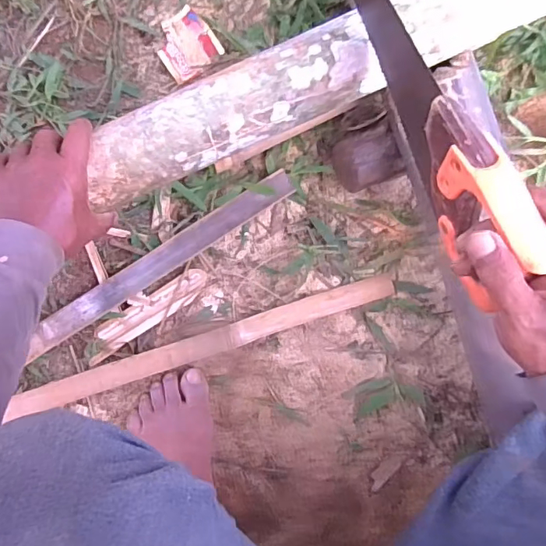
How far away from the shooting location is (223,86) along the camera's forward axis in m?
0.451

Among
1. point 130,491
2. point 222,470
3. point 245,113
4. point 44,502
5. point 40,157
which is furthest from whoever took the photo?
point 222,470

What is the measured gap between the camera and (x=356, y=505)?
63.1cm

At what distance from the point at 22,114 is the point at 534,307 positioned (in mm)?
611

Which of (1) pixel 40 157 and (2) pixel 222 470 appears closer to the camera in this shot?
(1) pixel 40 157

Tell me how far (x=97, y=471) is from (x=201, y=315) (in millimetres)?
401

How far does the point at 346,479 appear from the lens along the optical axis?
2.068 ft

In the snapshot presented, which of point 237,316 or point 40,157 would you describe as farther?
point 237,316

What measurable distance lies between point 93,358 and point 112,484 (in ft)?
1.300

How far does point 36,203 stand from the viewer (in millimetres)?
393

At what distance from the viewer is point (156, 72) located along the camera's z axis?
0.652 meters

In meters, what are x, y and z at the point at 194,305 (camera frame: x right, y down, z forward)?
(-0.106, 0.042, 0.634)

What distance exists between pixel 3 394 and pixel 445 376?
1.688 feet

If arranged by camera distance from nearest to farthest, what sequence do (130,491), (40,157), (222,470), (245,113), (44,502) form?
(44,502)
(130,491)
(40,157)
(245,113)
(222,470)

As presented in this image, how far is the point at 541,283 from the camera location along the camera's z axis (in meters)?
0.360

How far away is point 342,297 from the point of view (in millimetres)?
647

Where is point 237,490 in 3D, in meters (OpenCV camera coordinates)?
(-0.049, 0.267, 0.619)

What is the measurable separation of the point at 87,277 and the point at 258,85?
0.333 metres

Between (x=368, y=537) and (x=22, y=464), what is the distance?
52.4 cm

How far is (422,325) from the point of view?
66.3cm

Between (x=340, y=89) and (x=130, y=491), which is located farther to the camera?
(x=340, y=89)

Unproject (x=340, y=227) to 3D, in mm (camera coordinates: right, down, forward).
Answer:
(82, -61, 661)

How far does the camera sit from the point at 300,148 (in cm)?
67.3
